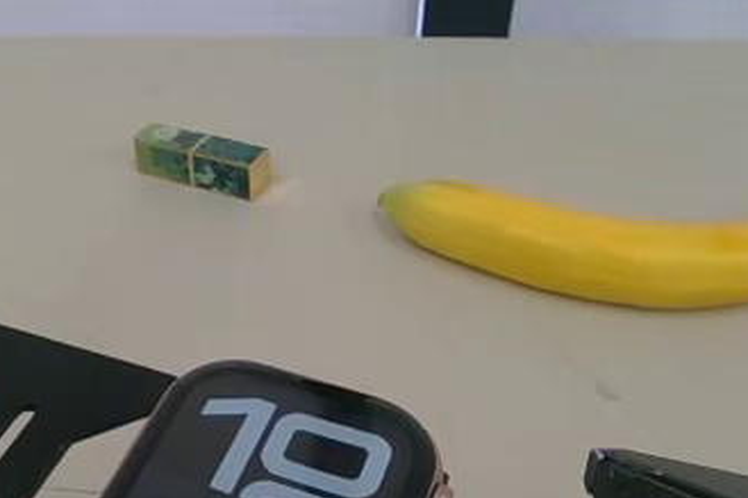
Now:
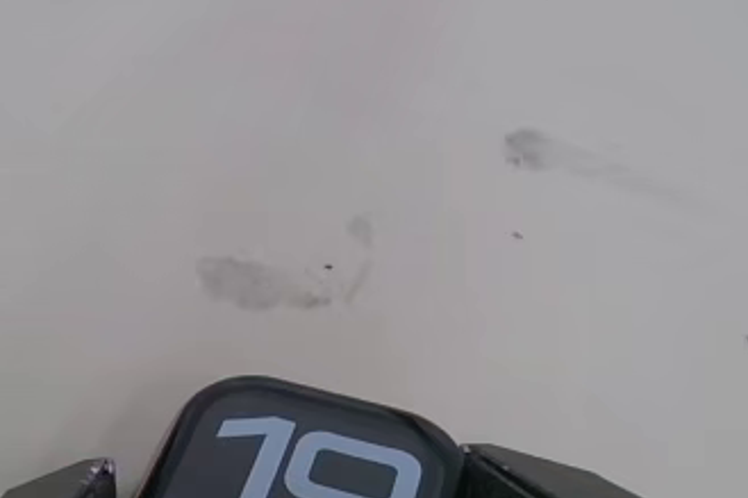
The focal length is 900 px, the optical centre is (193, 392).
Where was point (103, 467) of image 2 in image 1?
on the gripper
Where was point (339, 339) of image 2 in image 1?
out of view
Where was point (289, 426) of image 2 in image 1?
moved
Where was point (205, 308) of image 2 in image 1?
out of view
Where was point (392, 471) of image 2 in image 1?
moved
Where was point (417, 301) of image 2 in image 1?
out of view
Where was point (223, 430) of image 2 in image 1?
moved
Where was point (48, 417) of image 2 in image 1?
out of view
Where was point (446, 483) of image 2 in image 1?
on the gripper
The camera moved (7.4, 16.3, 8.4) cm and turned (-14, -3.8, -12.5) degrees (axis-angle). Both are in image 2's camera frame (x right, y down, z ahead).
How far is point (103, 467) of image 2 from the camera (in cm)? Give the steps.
Same point in image 1: it moves with the camera, so can't triangulate
Estimated depth ≈ 9.8 cm
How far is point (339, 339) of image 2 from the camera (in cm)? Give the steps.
Same point in image 1: out of view, so can't triangulate
Estimated depth ≈ 12.7 cm
